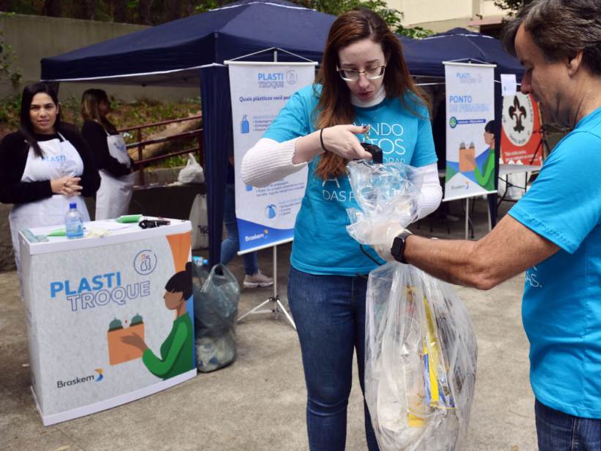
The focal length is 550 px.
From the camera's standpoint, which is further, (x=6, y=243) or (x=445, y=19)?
(x=445, y=19)

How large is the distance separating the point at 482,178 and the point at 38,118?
180 inches

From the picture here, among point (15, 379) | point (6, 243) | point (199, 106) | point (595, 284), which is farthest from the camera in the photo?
point (199, 106)

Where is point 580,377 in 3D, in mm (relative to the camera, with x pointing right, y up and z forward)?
(564, -306, 1082)

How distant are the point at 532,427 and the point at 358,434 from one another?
0.87 metres

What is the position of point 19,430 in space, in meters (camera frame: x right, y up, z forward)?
(-1.39, -1.02, 2.80)

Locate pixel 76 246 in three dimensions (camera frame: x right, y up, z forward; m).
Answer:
(-1.11, -0.10, 2.79)

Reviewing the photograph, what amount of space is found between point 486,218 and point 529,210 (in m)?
7.57

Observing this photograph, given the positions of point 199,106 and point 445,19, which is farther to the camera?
point 445,19

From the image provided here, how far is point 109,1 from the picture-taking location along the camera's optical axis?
18.4m

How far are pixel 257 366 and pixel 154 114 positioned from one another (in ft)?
26.5

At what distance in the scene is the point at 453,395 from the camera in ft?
4.58

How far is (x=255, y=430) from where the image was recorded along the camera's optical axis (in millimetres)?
2756

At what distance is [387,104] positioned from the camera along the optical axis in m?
1.72

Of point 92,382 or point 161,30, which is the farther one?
point 161,30

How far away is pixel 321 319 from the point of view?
1.72 m

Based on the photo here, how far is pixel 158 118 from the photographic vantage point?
1053 cm

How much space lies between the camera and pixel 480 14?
646 inches

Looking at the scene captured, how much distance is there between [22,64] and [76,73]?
220 inches

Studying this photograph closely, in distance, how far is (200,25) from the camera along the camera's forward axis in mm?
4413

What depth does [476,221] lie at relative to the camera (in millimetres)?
8004

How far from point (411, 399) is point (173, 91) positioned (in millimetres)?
11012

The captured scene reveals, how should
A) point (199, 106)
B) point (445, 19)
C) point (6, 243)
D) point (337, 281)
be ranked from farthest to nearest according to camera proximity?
1. point (445, 19)
2. point (199, 106)
3. point (6, 243)
4. point (337, 281)
